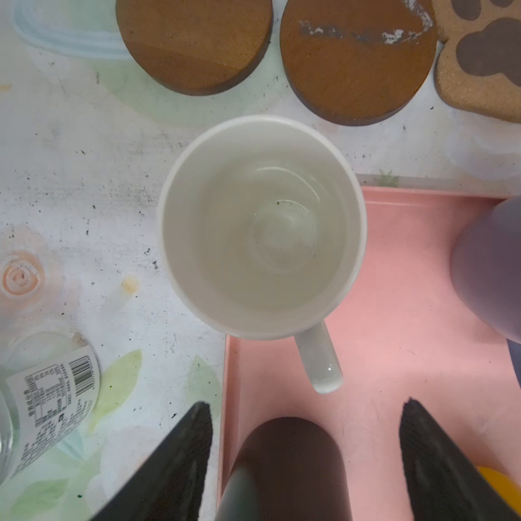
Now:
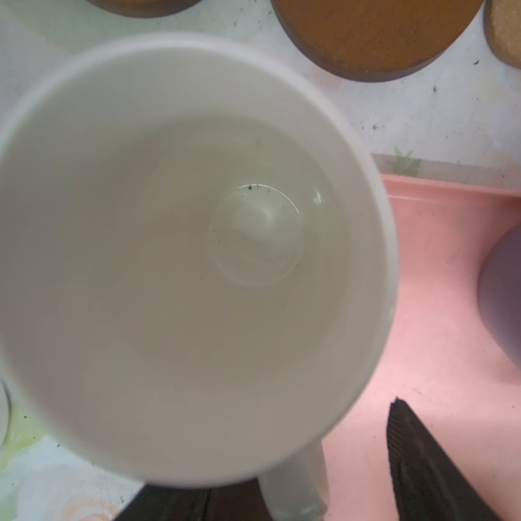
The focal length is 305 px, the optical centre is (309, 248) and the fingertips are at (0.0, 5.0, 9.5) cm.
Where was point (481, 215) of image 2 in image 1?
[447, 212]
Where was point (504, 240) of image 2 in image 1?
[465, 229]
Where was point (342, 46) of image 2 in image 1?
[337, 104]
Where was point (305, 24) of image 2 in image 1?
[311, 92]
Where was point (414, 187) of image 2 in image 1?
[394, 195]
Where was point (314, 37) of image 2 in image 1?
[318, 100]
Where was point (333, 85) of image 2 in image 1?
[333, 130]
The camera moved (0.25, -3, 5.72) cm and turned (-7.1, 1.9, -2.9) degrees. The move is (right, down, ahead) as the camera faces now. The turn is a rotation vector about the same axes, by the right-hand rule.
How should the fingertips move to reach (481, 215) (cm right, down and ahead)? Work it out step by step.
In image 1: (447, 212)
Lens distortion: small
With the camera's turn undone = (447, 212) rotated by (7.1, -1.9, 2.9) degrees = (440, 181)
Parallax in x = 440 - 481 = -41 px
Pixels from centre = 440 - 309 = 131 px
Depth = (focal length × move right - pixels from centre × move ahead) / parallax = (305 × 0.25 - 131 × 5.72) / (-41) = (76.25 - 749.32) / (-41) = -673.07 / (-41) = 16.4 cm
Right of the camera = (x - centre x) × depth / focal length = (481 - 309) × 16.4 / 305 = 9.2 cm
Down from the camera = (y - centre y) × depth / focal length = (215 - 248) × 16.4 / 305 = -1.8 cm
Offset = (right, down, depth) - fingertips = (9.2, -1.8, 16.4) - (0.0, 5.0, 9.5) = (9.2, -6.8, 6.9) cm
Between the fingers? no
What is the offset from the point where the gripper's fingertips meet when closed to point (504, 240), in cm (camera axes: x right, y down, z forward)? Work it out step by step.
In image 1: (465, 229)
Lens distortion: small
With the camera's turn undone = (465, 229) rotated by (7.1, -1.9, 2.9) degrees = (456, 199)
Parallax in x = 456 - 504 = -48 px
Pixels from centre = 456 - 309 = 147 px
Depth = (focal length × move right - pixels from centre × move ahead) / parallax = (305 × 0.25 - 147 × 5.72) / (-48) = (76.25 - 840.84) / (-48) = -764.59 / (-48) = 15.9 cm
Right of the camera = (x - centre x) × depth / focal length = (504 - 309) × 15.9 / 305 = 10.2 cm
Down from the camera = (y - centre y) × depth / focal length = (240 - 248) × 15.9 / 305 = -0.4 cm
Offset = (right, down, depth) - fingertips = (10.2, -0.4, 15.9) - (0.0, 5.0, 9.5) = (10.2, -5.4, 6.4) cm
Between the fingers? no
